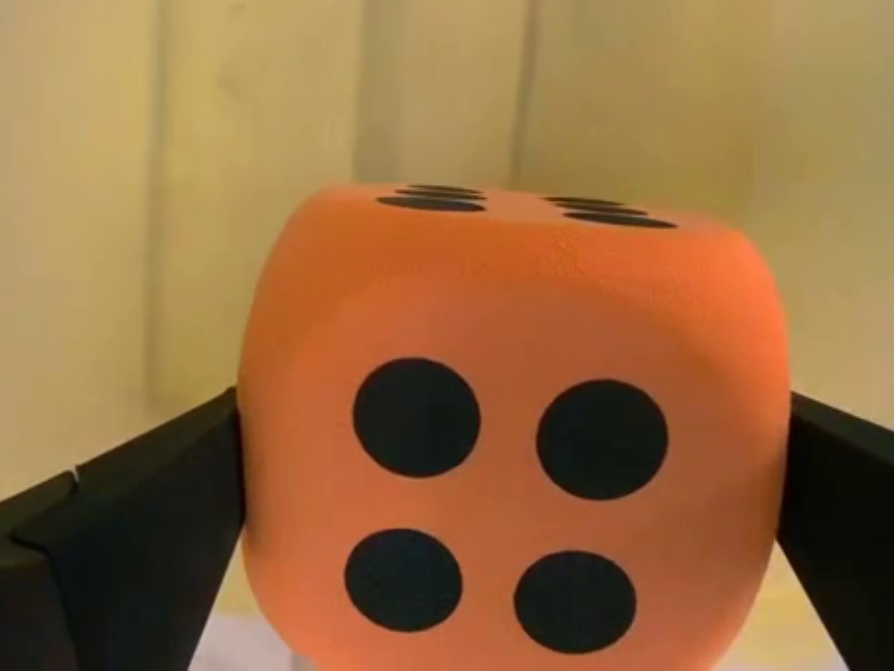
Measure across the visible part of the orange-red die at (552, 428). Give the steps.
Actual size ≈ 7.4 cm
Edge pixels: (245, 428), (784, 428)
Apparent size = 784 - 245 = 539 px
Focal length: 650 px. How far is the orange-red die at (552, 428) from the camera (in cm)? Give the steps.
Distance = focal length * actual size / apparent size = 650 * 7.4 / 539 = 8.9 cm
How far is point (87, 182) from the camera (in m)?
0.18
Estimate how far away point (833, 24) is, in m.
0.17
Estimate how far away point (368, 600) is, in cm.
9.1
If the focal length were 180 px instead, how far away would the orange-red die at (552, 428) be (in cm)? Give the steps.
Distance = focal length * actual size / apparent size = 180 * 7.4 / 539 = 2.5 cm
